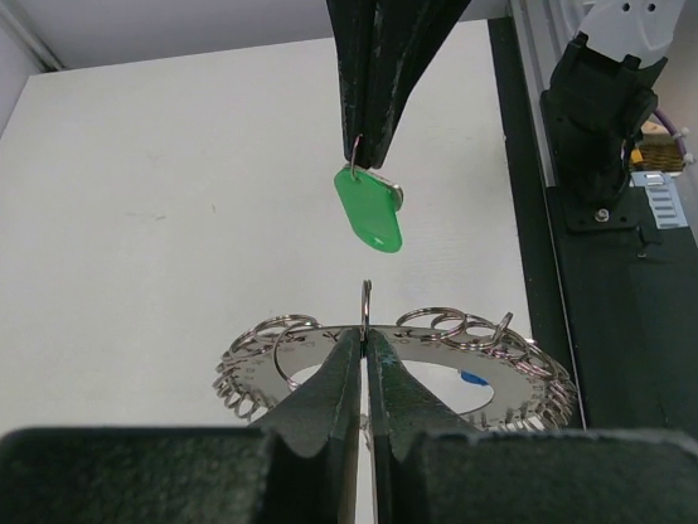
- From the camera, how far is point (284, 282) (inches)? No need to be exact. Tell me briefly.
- Roughly 21 inches.
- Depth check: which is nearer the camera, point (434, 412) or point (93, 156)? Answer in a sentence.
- Pretty sure it's point (434, 412).
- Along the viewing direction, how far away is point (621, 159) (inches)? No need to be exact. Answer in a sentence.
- I'd say 19 inches.
